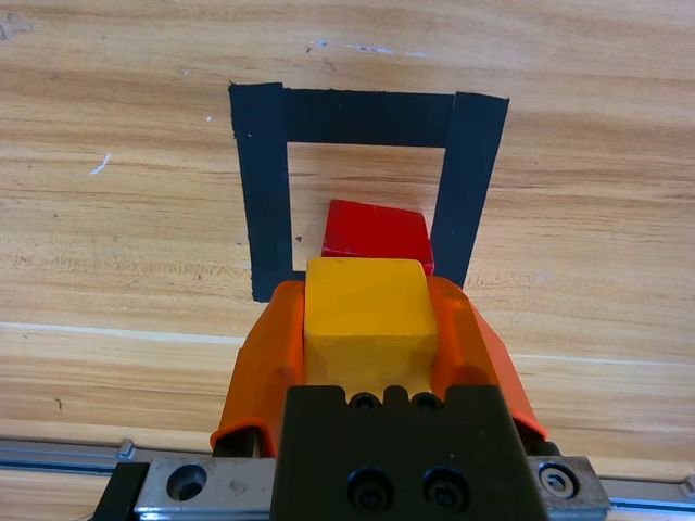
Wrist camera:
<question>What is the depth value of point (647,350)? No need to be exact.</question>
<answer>22 centimetres</answer>
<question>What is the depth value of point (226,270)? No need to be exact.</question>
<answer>20 centimetres</answer>
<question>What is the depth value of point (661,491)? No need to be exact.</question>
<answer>29 centimetres</answer>
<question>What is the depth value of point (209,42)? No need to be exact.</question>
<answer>15 centimetres</answer>
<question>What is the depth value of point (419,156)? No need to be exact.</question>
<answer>17 centimetres</answer>
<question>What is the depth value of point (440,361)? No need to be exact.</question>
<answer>12 centimetres</answer>
